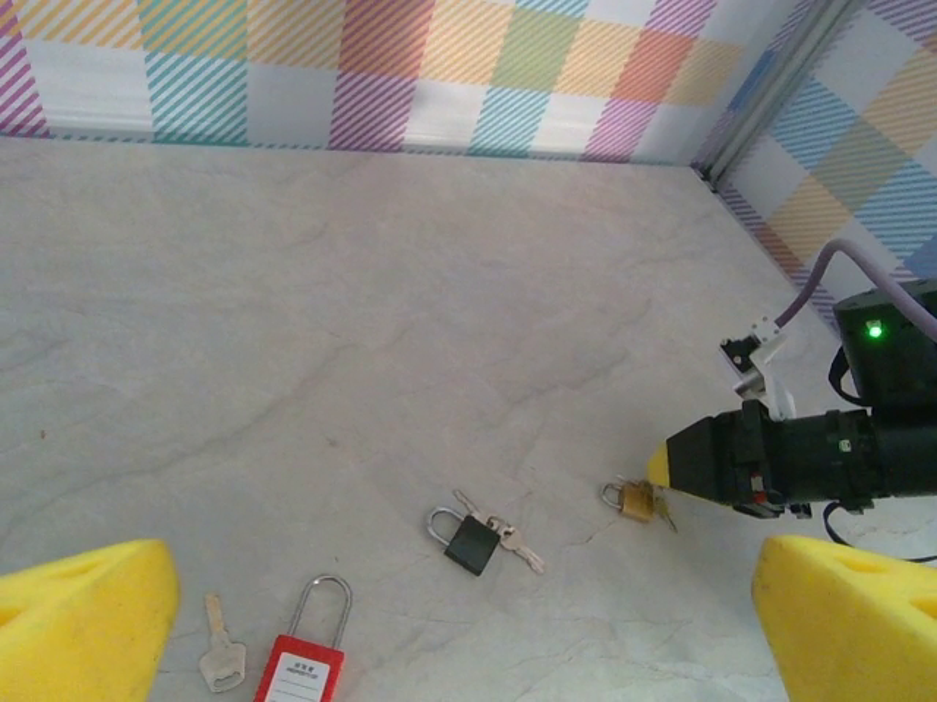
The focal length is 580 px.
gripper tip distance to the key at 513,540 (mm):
329
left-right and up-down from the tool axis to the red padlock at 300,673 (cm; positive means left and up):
[8.5, -21.4]
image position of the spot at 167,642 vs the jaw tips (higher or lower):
lower
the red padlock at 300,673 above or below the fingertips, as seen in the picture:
below
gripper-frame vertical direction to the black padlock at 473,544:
down
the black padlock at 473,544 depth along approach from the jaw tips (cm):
22.2
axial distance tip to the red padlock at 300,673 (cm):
13.0
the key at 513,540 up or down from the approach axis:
down
